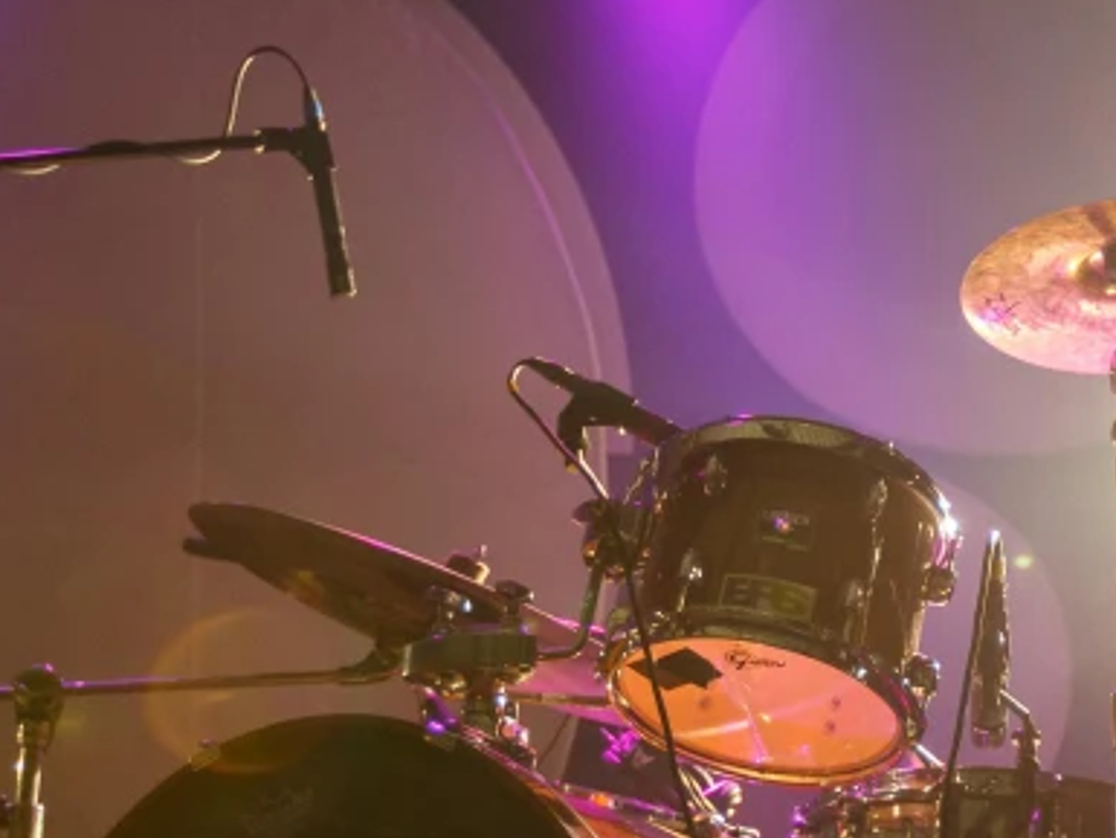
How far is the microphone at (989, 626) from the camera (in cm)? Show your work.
Edge pixels: (995, 530), (987, 746)
Real size across the view ≈ 34.8 cm
Apparent size = √((995 - 987)² + (746 - 530)²) = 216 px
Focal length ≈ 2020 px
Depth = focal length · real size / apparent size = 2020 · 34.8 / 216 = 325.4 cm
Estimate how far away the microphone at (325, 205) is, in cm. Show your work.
Edge pixels: (306, 87), (342, 299)
Real size across the view ≈ 33.6 cm
Apparent size = √((342 - 306)² + (299 - 87)²) = 215 px
Depth = focal length · real size / apparent size = 2020 · 33.6 / 215 = 315.7 cm
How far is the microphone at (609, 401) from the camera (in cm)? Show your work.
Edge pixels: (521, 365), (675, 425)
Real size across the view ≈ 24.1 cm
Apparent size = √((675 - 521)² + (425 - 365)²) = 165 px
Depth = focal length · real size / apparent size = 2020 · 24.1 / 165 = 295.0 cm
